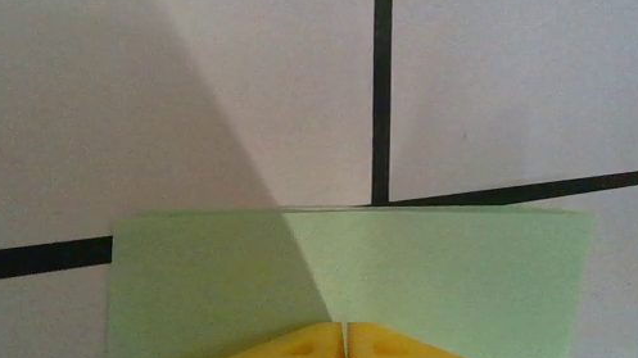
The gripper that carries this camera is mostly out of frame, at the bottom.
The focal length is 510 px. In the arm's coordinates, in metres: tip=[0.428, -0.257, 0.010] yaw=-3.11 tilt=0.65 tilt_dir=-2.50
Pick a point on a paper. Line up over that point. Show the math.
Paper: at (478, 282)
Going straight down, the gripper lands at: (340, 344)
Offset right in the picture ≈ 0.033 m
Offset up in the picture ≈ 0.007 m
Picture right, in the arm's axes = (cos(yaw), sin(yaw)) = (cos(-3.11), sin(-3.11)) = (-1.000, -0.032)
Picture up, in the arm's axes = (-sin(yaw), cos(yaw)) = (0.032, -1.000)
Move = offset right * picture right + offset up * picture up = 0.033 * (-1.000, -0.032) + 0.007 * (0.032, -1.000) = (-0.033, -0.008) m
Goal = tip + move = (0.428, -0.257) + (-0.033, -0.008) = (0.395, -0.265) m
Distance to move = sqrt((-0.033)^2 + (-0.008)^2) = 0.034 m
Lined up before moving (within 0.02 m)? 0.034 >= 0.02, so no
